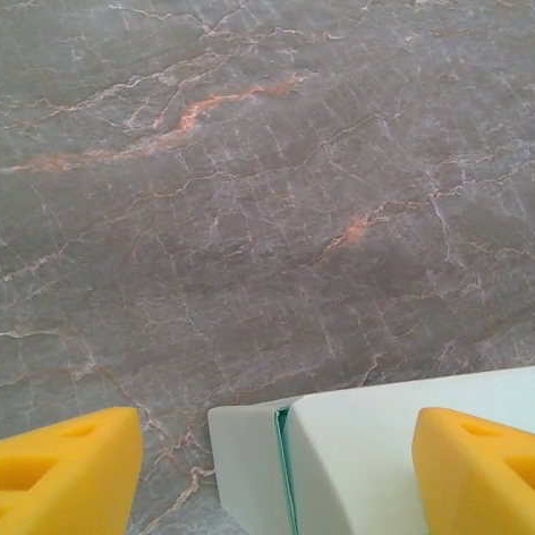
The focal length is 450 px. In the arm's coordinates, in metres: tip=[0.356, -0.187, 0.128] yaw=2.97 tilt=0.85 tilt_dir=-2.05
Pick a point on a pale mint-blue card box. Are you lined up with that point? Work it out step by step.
Pale mint-blue card box: at (362, 456)
Spot straight below the gripper: (194, 426)
Error right in the image ≈ 0.022 m
Error up in the image ≈ -0.006 m
Image right, in the arm's axes = (cos(yaw), sin(yaw)) = (cos(2.97), sin(2.97)) = (-0.985, 0.171)
Image up, in the arm's axes = (-sin(yaw), cos(yaw)) = (-0.171, -0.985)
Move = error right × image right + error up × image up = 0.022 × (-0.985, 0.171) + (-0.006) × (-0.171, -0.985) = (-0.021, 0.010) m
Goal = tip + move = (0.356, -0.187) + (-0.021, 0.010) = (0.335, -0.177) m
Length of the move = √((-0.021)² + 0.010²) = 0.023 m
Lined up (within 0.02 m)? 0.023 ≥ 0.02, so no
